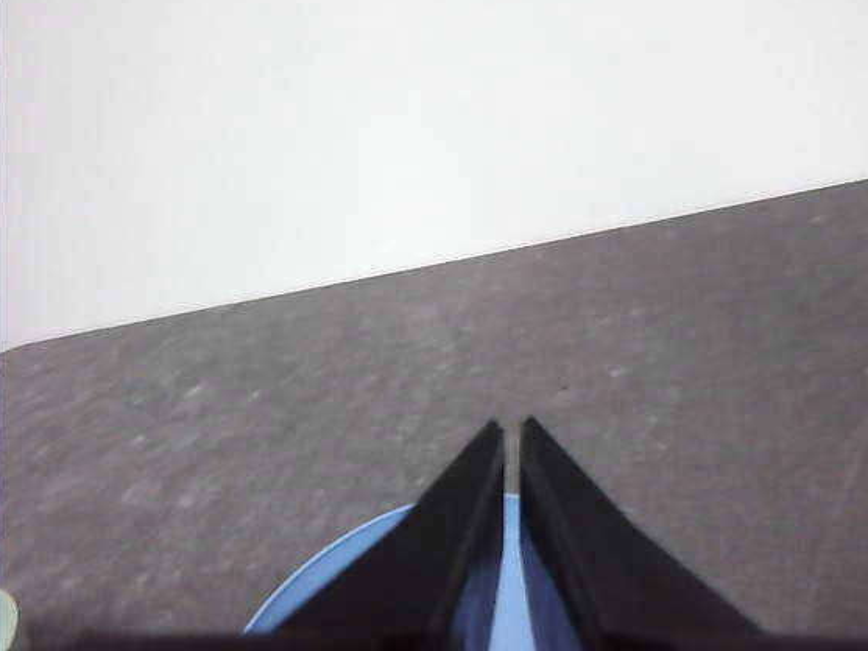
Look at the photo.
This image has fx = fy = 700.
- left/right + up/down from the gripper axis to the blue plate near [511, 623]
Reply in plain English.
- Aligning the claw with the blue plate near [511, 623] in the end effector's frame takes 0.1 centimeters right and 21.2 centimeters down.
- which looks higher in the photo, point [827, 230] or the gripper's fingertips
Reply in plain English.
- Point [827, 230] is higher in the photo.
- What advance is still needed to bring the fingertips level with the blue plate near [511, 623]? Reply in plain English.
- Projected onto the approach axis, the distance from the fingertips to the blue plate near [511, 623] comes to 15.5 centimeters.
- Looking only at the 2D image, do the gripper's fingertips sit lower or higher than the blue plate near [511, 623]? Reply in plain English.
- In the 2D image, the gripper's fingertips appear higher than the blue plate near [511, 623].
